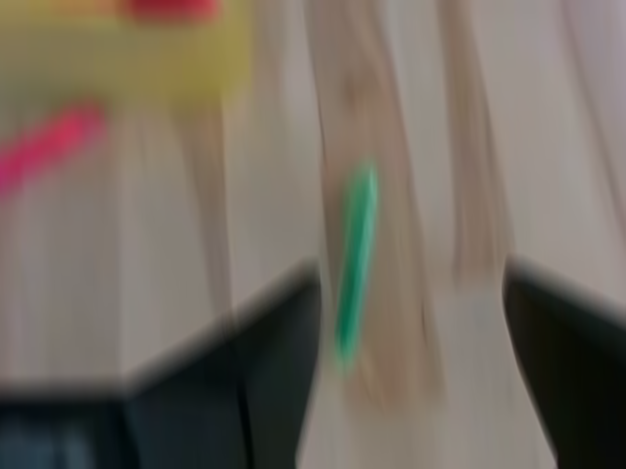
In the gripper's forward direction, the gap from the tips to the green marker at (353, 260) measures 9 centimeters.
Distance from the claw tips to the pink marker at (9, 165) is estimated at 20 centimeters.
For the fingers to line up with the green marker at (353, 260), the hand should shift 2 centimeters left.
